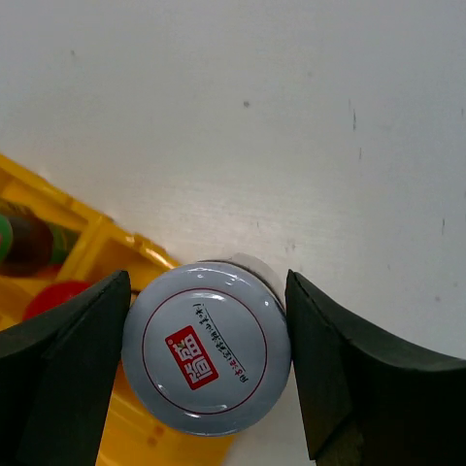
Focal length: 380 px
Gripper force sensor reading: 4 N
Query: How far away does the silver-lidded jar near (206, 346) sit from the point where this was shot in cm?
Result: 12.5 centimetres
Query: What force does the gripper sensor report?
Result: The gripper sensor reports a force of 4 N.
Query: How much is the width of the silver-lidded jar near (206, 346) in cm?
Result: 5.8 centimetres
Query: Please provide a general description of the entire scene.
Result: Two dark gripper fingers hold a round object with a silvery-white top bearing a red label and dark lettering. A yellow-orange container with a few items inside lies at the lower left. The background is a pale surface with scattered small marks.
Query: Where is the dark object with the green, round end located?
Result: In the yellow-orange container
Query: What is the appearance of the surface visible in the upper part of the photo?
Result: It is a plain, pale grey or white surface with a few small dark marks.
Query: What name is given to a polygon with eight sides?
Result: An octagon
